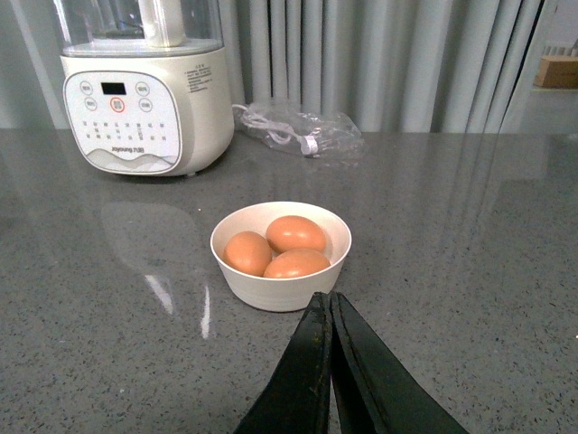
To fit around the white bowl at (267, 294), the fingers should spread eleven centimetres.
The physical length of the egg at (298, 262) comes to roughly five centimetres.
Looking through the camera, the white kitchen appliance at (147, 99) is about forty-three centimetres away.
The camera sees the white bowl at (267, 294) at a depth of twenty-seven centimetres.
